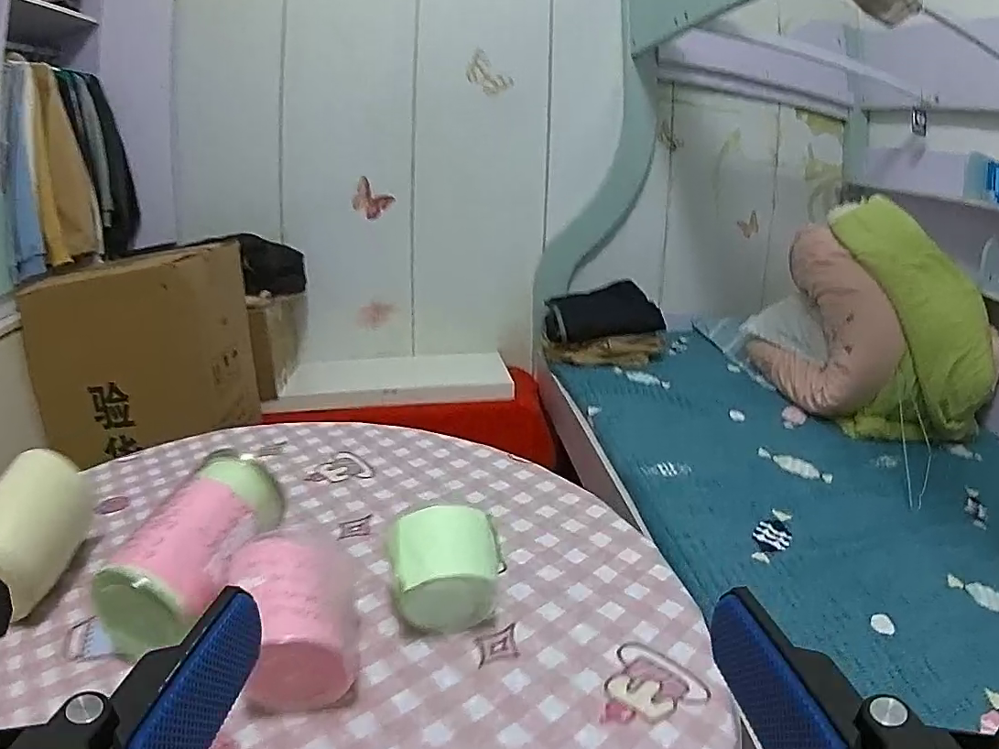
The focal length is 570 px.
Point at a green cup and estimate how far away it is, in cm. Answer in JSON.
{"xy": [443, 551], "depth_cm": 26.9}
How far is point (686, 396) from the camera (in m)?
1.32
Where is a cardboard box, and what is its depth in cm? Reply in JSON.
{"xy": [276, 320], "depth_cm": 141.1}
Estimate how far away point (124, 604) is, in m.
0.23
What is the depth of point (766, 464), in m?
1.01
